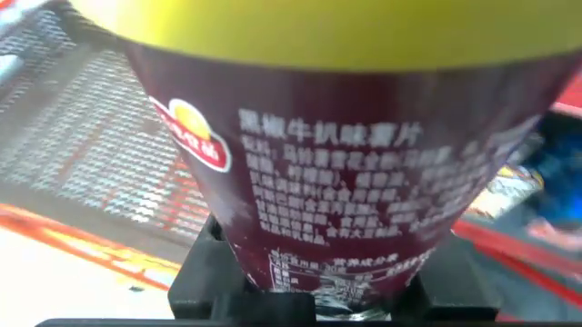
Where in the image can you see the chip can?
(336,173)

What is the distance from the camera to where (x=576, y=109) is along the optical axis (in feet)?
1.184
